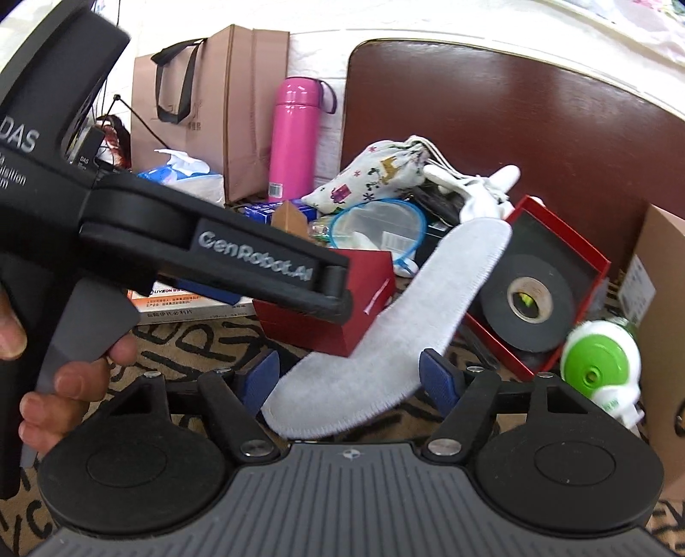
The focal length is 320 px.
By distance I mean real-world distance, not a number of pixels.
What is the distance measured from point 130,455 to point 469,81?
0.40 meters

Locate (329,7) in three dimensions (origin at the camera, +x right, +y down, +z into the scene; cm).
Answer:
(-3.1, -38.3, 33.6)

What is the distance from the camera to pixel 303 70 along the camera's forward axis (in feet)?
1.30

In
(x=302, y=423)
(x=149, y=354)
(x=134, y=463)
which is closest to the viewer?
(x=134, y=463)

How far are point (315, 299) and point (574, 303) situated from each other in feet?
0.70

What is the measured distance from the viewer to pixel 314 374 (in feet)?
0.60

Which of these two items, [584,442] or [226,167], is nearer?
[584,442]

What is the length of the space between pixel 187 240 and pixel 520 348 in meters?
0.20

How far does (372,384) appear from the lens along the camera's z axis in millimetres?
169

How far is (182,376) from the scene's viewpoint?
6.91 inches

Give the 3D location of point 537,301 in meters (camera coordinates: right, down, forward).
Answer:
(0.135, 0.017, 0.204)

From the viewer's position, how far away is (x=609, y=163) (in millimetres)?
247

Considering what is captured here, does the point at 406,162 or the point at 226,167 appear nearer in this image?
the point at 406,162

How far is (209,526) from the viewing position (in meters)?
0.03

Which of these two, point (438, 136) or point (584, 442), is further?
point (438, 136)

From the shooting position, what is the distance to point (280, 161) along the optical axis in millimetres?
403

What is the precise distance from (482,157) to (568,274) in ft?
0.56

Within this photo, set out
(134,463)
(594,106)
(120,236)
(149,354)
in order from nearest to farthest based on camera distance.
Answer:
(134,463)
(120,236)
(149,354)
(594,106)

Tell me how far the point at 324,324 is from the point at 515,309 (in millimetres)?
130

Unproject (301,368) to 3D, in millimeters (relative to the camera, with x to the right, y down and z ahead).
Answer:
(-30, 55, 189)

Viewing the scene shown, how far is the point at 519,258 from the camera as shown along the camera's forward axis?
0.723 ft

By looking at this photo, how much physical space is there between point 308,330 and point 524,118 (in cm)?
31.0

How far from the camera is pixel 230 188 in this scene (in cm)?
41.0
